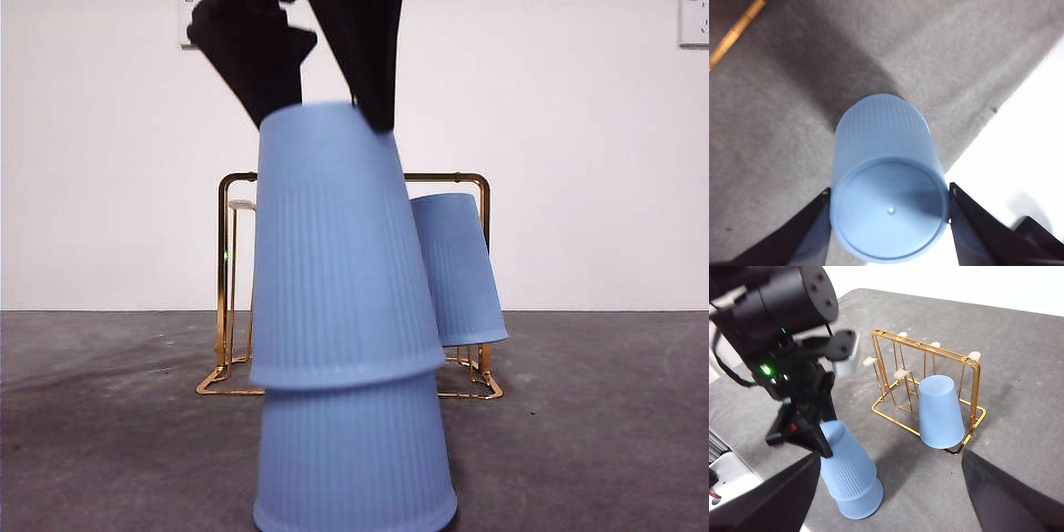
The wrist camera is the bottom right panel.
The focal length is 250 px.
<question>Operator question: how far should I jog the arm left/right and up/down to center on the nested cups at <847, 468>? Use inches. Roughly is fine. Leave out the unit. Positive means right and down.</question>
<answer>(-2, 6)</answer>
<question>How far apart are the jaw tips and the cupholder at <925, 347>? Use inches. Roughly is fine. Leave out the unit.</question>
<answer>13</answer>
<question>How far must I push the gripper forward so the fingertips line up with the nested cups at <847, 468>? Use inches. Roughly is fine. Leave out the unit.</question>
<answer>8</answer>
